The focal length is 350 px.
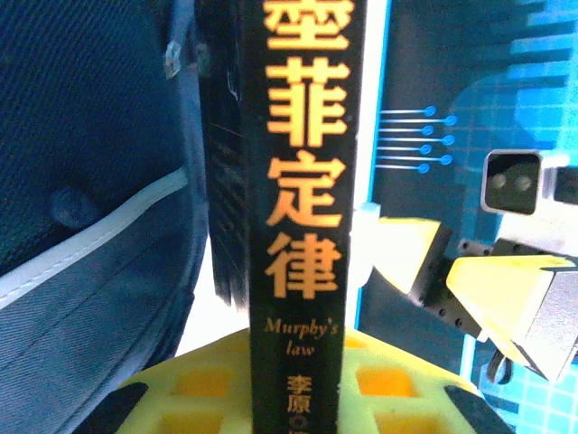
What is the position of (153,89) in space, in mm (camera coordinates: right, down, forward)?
(-63, -60, 164)

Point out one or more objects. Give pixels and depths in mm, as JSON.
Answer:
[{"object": "black book", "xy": [302, 227], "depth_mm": 47}]

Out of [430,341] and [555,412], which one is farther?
[430,341]

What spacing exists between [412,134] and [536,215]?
513mm

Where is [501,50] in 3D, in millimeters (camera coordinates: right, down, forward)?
(380, -297, 621)

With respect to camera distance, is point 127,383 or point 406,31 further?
point 406,31

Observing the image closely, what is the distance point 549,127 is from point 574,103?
4.9 cm

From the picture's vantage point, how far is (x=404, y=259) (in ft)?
0.841

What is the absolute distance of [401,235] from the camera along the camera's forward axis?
0.253 metres

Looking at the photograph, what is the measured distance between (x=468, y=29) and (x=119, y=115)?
0.708 metres

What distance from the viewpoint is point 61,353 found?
12.9 centimetres

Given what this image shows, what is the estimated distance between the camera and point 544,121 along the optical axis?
59.8 centimetres

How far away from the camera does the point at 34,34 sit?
0.109m

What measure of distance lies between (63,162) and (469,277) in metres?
0.176

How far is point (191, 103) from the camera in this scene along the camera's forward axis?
0.200 m

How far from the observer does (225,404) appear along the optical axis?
0.188 feet

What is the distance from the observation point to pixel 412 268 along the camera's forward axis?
0.260 metres

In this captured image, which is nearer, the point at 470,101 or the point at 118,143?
the point at 118,143
